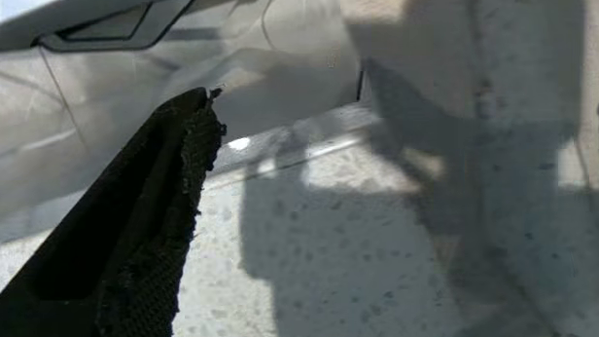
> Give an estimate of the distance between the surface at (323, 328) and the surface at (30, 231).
Measured point to point, the surface at (323, 328) and the surface at (30, 231) are 9.6cm apart.
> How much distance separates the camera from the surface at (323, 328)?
As far as I can tell, the surface at (323, 328) is 19.8cm from the camera.
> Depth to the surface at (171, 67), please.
The camera is separated from the surface at (171, 67) by 101.9cm.
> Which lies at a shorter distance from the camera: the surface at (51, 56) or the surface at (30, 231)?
Depth-wise, of the surface at (51, 56) and the surface at (30, 231), the nearer is the surface at (30, 231).
